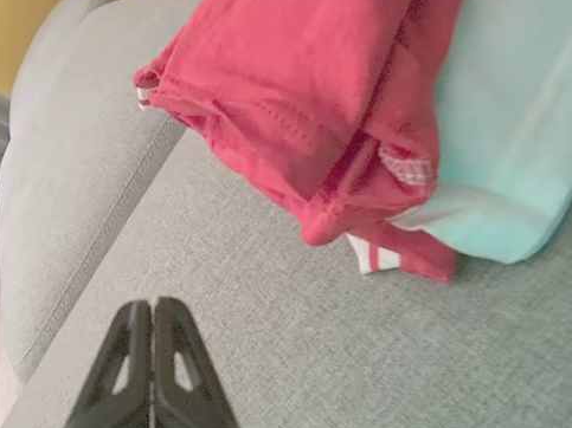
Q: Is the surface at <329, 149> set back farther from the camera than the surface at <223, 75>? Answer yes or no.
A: No
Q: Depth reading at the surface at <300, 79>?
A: 170 millimeters
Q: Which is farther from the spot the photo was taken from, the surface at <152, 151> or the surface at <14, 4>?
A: The surface at <14, 4>
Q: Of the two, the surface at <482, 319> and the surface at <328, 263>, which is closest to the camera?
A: The surface at <482, 319>
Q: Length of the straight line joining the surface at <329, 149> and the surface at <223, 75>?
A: 52 millimeters
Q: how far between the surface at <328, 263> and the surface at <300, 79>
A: 70 millimeters
